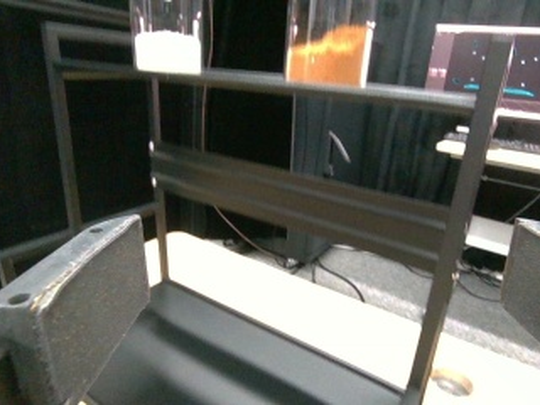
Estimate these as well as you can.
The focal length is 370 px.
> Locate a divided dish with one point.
I don't see the divided dish anywhere in the frame.
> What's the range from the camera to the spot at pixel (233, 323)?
42.4 centimeters.
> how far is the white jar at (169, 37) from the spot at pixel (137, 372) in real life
30.2 centimeters.
